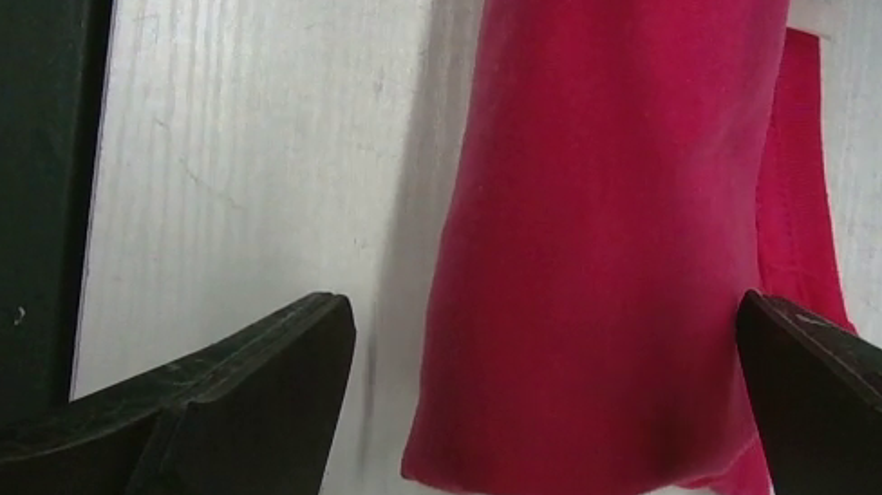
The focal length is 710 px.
The gap from the gripper tips to the fabric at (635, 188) is around 3.4 cm.
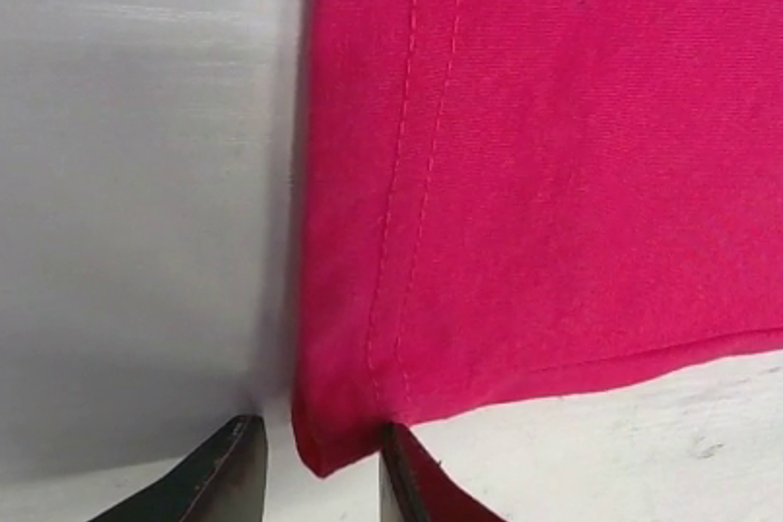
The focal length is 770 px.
The gap from the gripper tips to the fabric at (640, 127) is around 8.2 cm.
